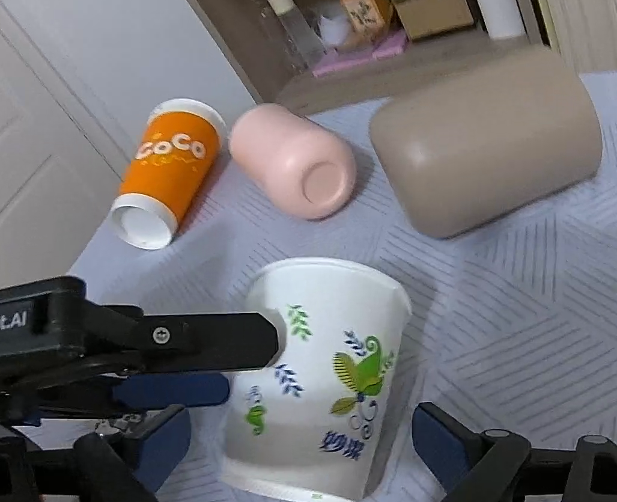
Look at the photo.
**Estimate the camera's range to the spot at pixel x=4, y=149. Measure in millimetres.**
1077

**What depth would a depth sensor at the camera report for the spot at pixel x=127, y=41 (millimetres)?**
1129

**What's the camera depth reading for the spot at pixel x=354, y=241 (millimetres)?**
258

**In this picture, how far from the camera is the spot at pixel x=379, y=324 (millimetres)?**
140

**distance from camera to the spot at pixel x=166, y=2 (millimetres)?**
1004

